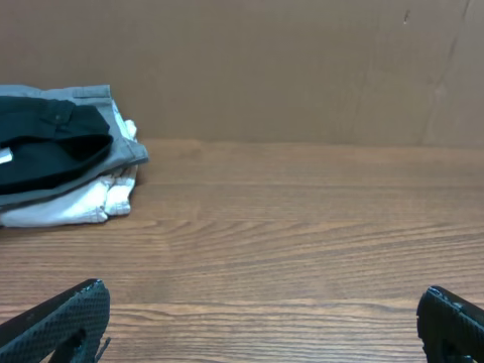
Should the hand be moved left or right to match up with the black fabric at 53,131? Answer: Left, I think.
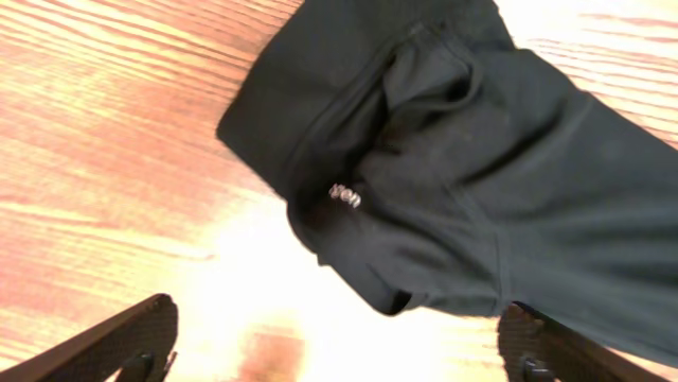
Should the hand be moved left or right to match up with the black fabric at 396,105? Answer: Right, I think.
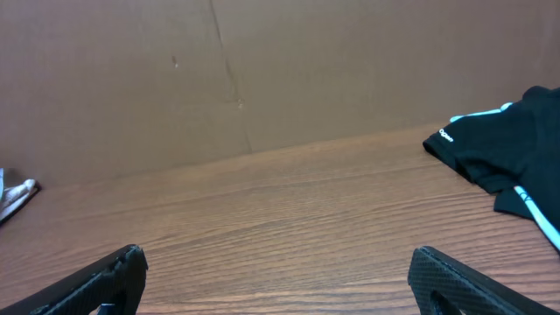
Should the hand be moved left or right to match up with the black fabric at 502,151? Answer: Right, I think.
